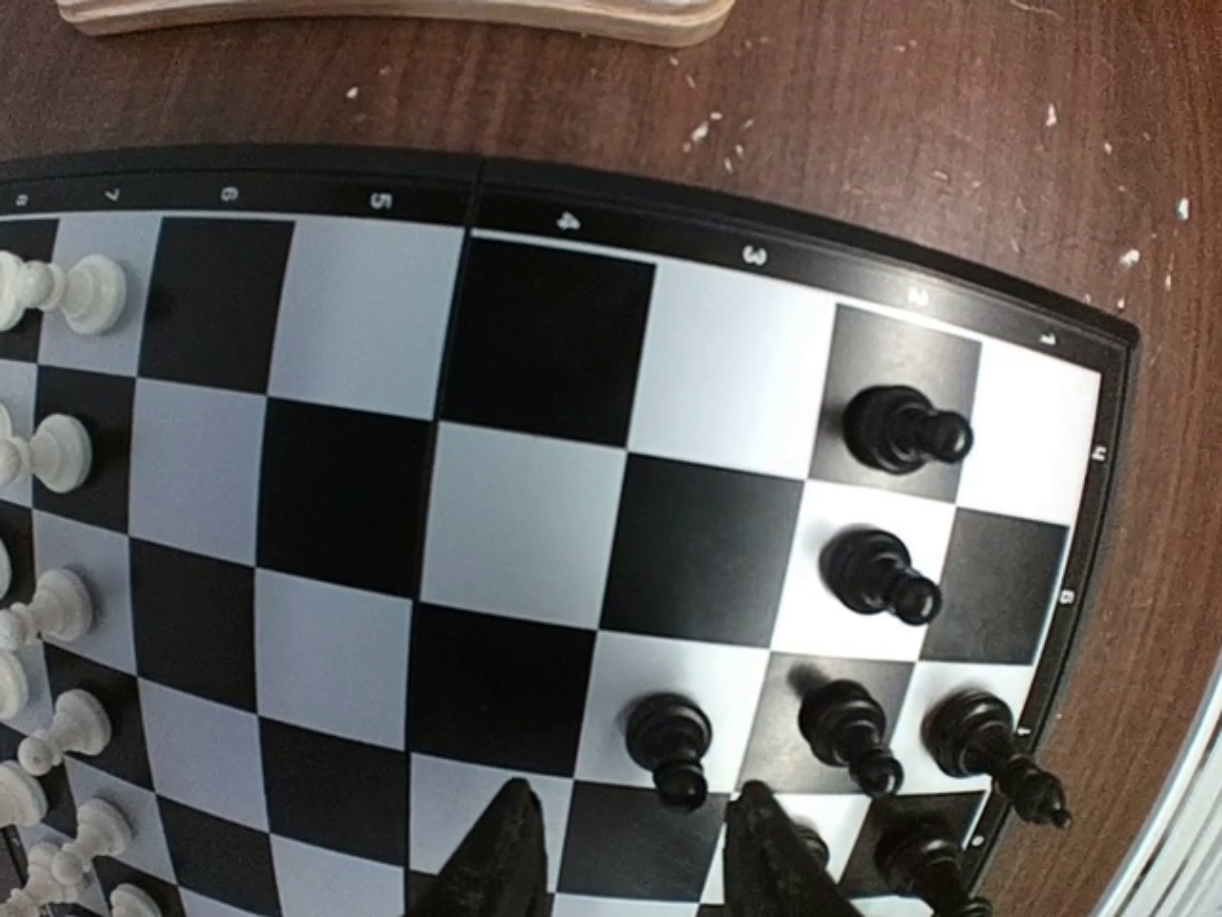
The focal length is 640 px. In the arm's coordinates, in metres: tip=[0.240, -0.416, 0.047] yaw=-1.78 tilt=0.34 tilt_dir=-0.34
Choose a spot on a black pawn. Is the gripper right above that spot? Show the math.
Black pawn: at (669, 746)
Going straight down, the gripper lands at: (630, 762)
Error right in the image: about 0.006 m
Error up in the image: about 0.005 m
Image right, in the arm's axes = (cos(yaw), sin(yaw)) = (cos(-1.78), sin(-1.78)) = (-0.208, -0.978)
Image up, in the arm's axes = (-sin(yaw), cos(yaw)) = (0.978, -0.208)
Move = error right * image right + error up * image up = 0.006 * (-0.208, -0.978) + 0.005 * (0.978, -0.208) = (0.004, -0.007) m
Target = tip + move = (0.240, -0.416) + (0.004, -0.007) = (0.244, -0.423) m
Distance to move = sqrt(0.004^2 + (-0.007)^2) = 0.008 m
Lined up (within 0.02 m)? 0.008 < 0.02, so yes
